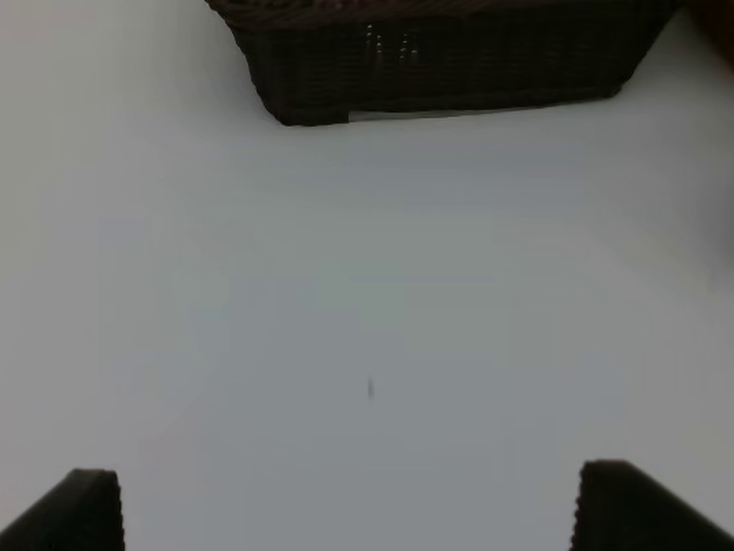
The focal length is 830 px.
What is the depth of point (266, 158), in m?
0.53
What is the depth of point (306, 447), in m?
0.41
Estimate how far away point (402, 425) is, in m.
0.42
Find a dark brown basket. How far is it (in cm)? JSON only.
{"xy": [454, 58], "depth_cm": 50.9}
